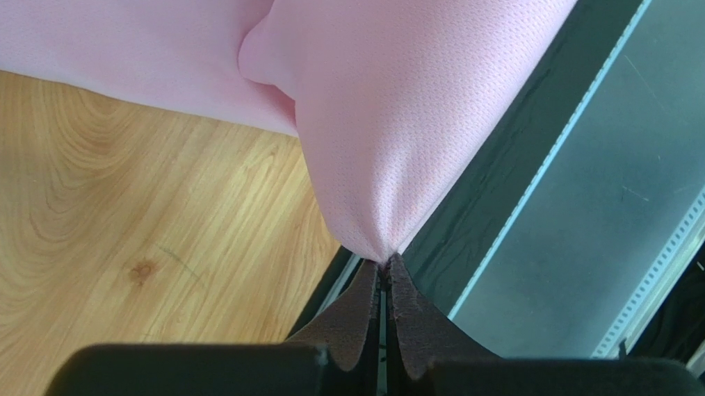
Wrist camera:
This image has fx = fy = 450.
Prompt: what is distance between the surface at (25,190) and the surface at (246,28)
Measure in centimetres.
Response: Around 13.2 centimetres.

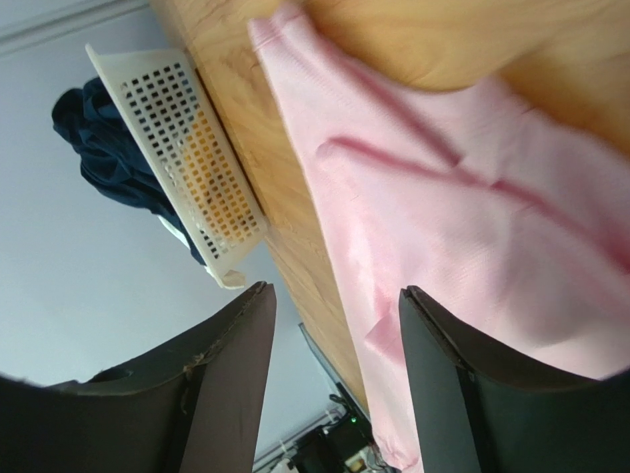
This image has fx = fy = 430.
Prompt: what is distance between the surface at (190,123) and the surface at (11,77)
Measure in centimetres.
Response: Around 36.4 centimetres.

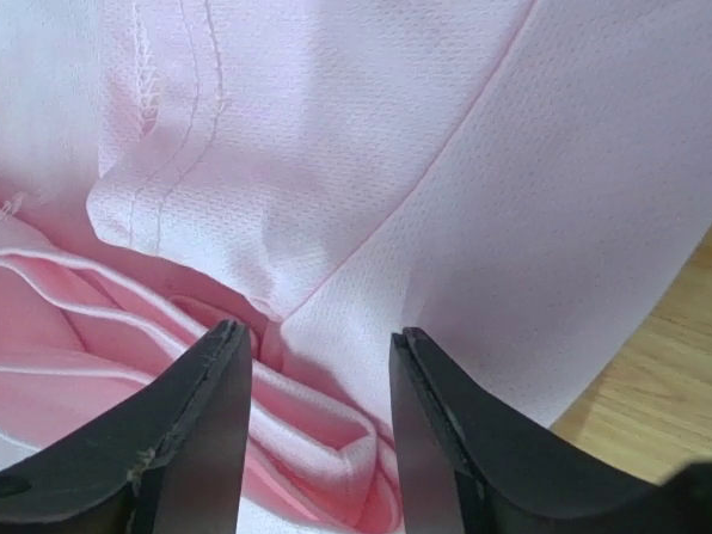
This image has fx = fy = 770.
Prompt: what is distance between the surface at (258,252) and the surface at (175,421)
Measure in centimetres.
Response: Around 7.7 centimetres.

